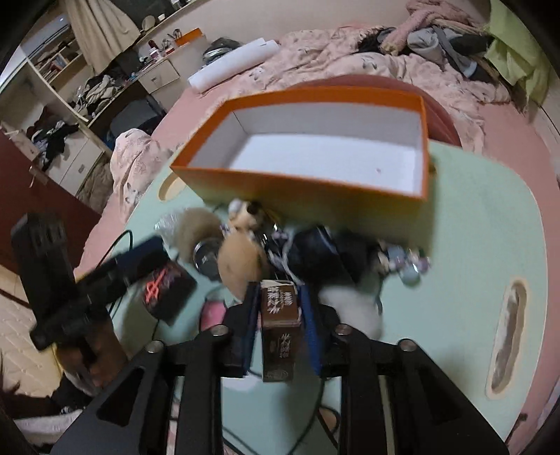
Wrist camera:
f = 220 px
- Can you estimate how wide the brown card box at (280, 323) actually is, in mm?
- 16mm
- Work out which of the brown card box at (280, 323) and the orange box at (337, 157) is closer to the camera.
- The brown card box
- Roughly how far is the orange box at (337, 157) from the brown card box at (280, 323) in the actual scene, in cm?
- 18.2cm
